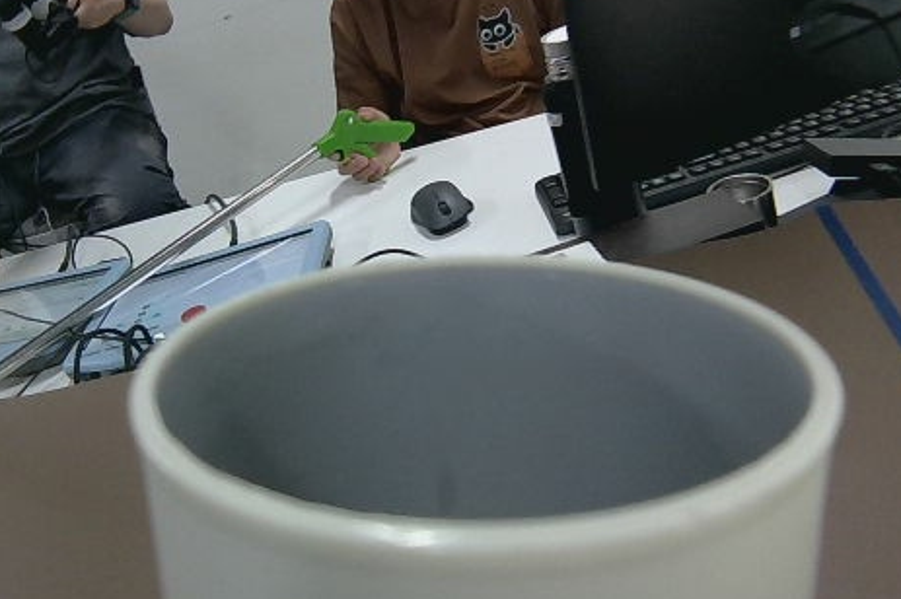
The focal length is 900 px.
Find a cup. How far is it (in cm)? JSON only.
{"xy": [491, 485], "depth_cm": 16.8}
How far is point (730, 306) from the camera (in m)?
0.137
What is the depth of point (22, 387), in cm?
104.3
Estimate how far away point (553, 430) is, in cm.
16.1
